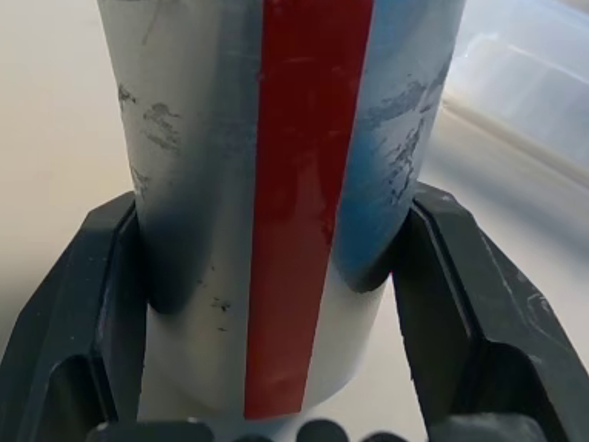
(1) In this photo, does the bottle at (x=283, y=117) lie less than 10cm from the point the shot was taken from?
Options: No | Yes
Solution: Yes
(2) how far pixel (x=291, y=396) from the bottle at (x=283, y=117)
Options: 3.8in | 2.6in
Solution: 2.6in
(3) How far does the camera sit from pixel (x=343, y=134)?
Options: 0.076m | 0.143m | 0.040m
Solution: 0.076m
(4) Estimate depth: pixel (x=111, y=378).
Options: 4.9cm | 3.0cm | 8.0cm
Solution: 8.0cm
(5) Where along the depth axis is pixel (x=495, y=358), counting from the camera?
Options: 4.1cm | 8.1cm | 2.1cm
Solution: 8.1cm
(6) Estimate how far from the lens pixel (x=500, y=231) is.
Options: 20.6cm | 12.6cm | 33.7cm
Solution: 20.6cm
